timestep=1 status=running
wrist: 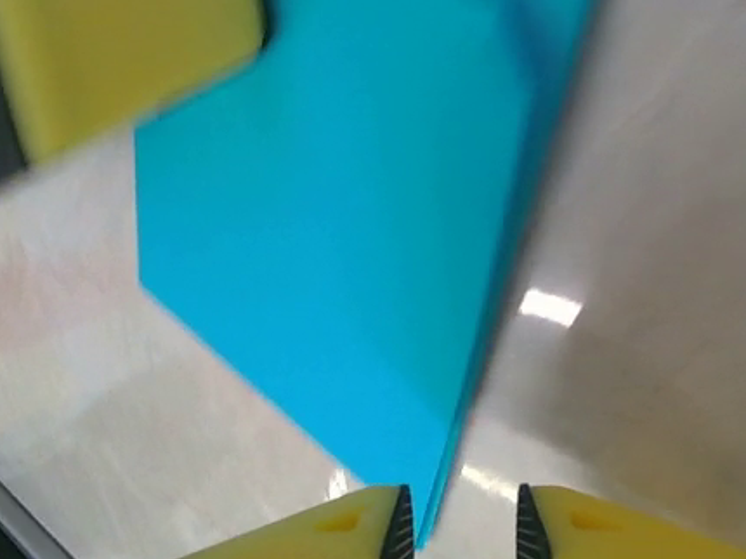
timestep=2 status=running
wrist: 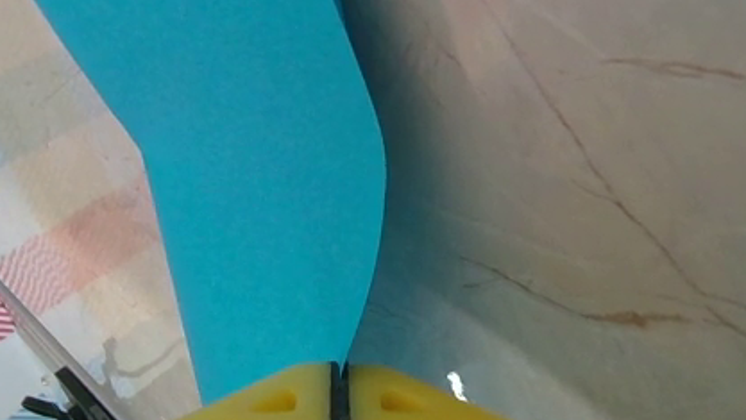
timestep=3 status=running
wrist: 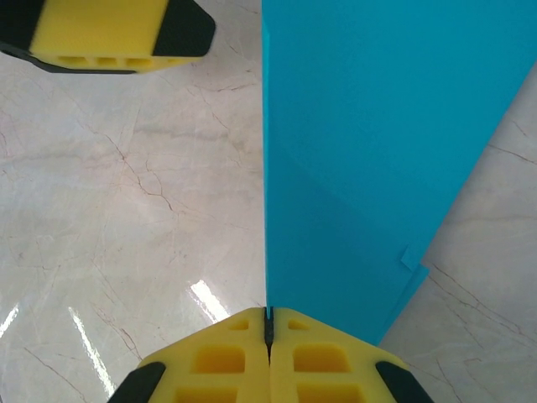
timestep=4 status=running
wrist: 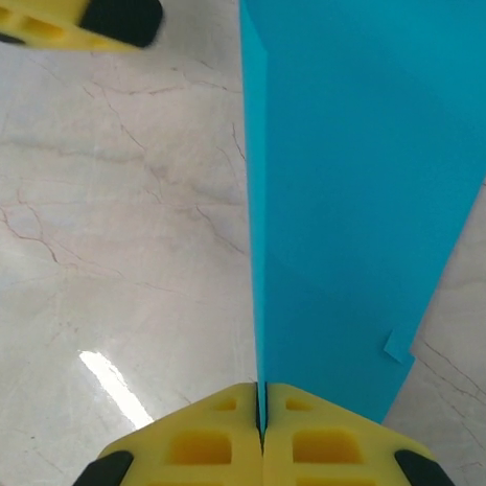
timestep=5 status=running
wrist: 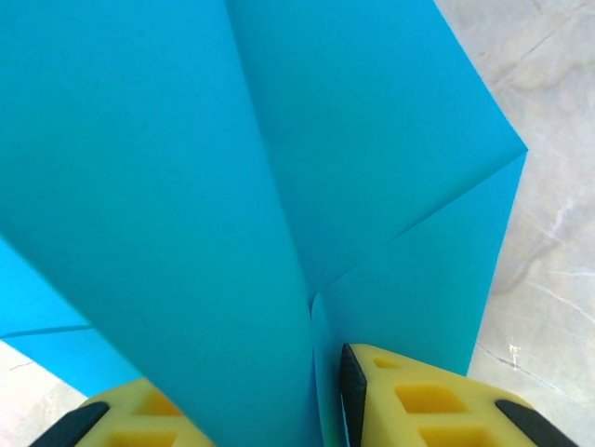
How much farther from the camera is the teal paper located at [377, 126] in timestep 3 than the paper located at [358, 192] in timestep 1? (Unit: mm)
24 mm
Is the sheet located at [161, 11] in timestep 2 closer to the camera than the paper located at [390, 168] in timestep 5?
No
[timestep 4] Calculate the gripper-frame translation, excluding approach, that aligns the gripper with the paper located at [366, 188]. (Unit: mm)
31 mm right and 36 mm up
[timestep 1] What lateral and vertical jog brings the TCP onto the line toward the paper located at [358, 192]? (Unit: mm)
17 mm left and 35 mm up
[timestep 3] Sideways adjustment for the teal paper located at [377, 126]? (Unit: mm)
44 mm right
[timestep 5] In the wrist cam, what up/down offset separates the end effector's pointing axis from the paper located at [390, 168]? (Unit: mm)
49 mm up
